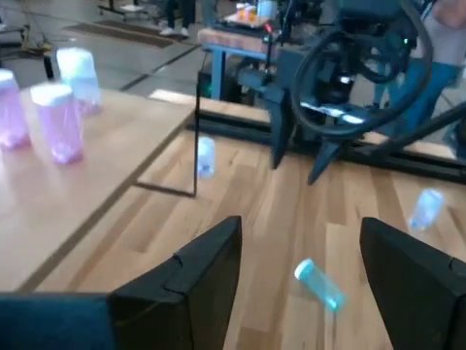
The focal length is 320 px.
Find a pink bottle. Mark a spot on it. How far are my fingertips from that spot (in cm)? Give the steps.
Where the fingertips would meet: at (307, 232), depth ≈ 11.0 cm
Pink bottle: at (50, 95), depth ≈ 23.6 cm
Ahead = object depth − fingertip depth = 23.6 − 11.0 = 12.6 cm
Right of the fingertips ≈ -18.3 cm
Down from the fingertips ≈ -8.1 cm
Total distance = √(ahead² + right² + down²) = √(12.6² + (-18.3)² + (-8.1)²) = 23.6 cm
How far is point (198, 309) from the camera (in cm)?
6.0
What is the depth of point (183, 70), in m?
3.371
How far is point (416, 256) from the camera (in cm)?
7.6
